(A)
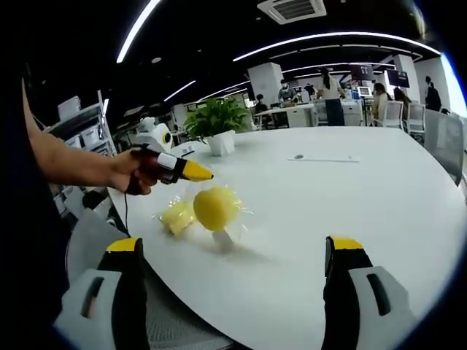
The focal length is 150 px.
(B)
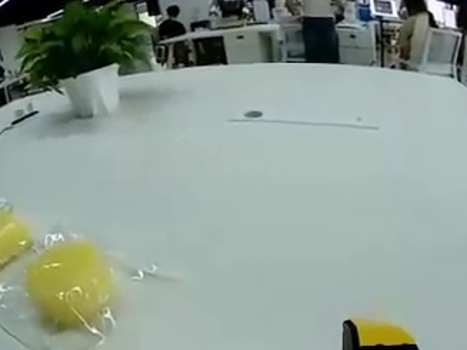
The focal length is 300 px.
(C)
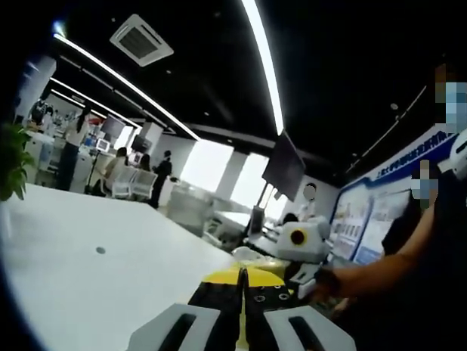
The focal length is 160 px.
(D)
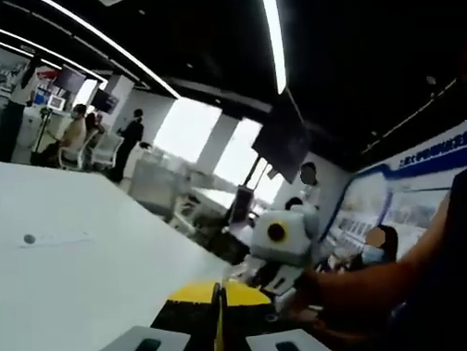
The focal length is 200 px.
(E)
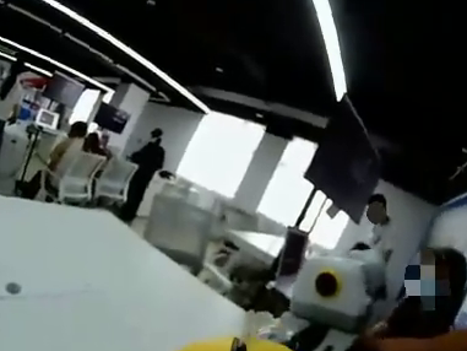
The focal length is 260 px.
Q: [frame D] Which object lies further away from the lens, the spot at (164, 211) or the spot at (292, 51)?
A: The spot at (292, 51)
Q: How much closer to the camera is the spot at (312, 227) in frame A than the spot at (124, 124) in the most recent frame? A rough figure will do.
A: 337 cm
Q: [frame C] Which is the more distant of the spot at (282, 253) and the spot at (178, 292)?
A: The spot at (178, 292)
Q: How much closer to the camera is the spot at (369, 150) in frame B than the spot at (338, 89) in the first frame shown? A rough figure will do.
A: 149 cm
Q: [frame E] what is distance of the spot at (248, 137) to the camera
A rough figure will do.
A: 548 cm
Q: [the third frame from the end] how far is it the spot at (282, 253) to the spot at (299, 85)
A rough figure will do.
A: 253 cm
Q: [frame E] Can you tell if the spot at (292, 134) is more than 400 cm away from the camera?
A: Yes
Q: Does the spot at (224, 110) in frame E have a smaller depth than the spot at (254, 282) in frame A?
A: No
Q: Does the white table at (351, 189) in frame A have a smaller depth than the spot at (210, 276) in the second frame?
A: No
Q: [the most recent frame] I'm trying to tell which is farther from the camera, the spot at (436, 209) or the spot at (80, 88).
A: The spot at (436, 209)
